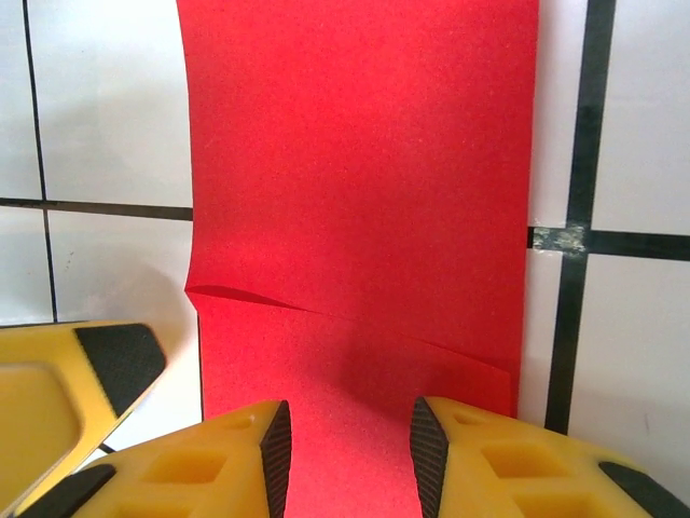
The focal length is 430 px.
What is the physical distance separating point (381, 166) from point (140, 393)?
0.315ft

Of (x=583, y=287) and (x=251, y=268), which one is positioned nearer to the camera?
(x=583, y=287)

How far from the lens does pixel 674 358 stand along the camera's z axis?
68 mm

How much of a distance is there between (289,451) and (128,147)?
0.11m

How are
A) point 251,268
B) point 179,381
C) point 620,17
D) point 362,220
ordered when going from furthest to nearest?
point 179,381, point 251,268, point 362,220, point 620,17

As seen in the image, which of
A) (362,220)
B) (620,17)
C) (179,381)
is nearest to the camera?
(620,17)

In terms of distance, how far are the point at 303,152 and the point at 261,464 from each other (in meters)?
0.07

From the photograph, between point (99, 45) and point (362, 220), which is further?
point (99, 45)

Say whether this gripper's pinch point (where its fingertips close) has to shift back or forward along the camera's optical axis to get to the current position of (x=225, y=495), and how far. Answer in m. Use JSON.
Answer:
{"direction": "back", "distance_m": 0.036}

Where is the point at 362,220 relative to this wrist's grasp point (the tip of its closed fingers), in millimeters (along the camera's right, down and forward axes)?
(2, -44, 2)

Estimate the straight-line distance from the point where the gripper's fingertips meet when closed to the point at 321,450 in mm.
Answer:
23

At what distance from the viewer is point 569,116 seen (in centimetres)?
7.1

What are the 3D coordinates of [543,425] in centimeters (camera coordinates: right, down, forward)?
(3.8, 3.1, 8.0)

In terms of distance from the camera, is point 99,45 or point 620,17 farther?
point 99,45

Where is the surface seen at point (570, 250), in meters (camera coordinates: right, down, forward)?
(0.039, -0.002, 0.074)

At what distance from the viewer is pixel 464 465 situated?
0.06 m

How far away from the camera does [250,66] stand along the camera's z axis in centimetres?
10.7

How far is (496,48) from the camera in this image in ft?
0.25

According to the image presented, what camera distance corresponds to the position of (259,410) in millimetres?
83

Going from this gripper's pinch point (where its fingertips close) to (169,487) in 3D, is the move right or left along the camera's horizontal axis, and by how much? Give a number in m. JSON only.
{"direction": "left", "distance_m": 0.027}

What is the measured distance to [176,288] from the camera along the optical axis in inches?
5.36

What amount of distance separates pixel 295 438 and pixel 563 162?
92 mm

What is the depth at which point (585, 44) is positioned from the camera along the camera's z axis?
69 mm

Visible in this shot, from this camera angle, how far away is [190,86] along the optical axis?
0.12 metres

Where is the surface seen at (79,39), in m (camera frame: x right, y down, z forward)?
(-0.094, -0.079, 0.149)

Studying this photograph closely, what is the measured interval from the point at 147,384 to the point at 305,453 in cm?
5.2
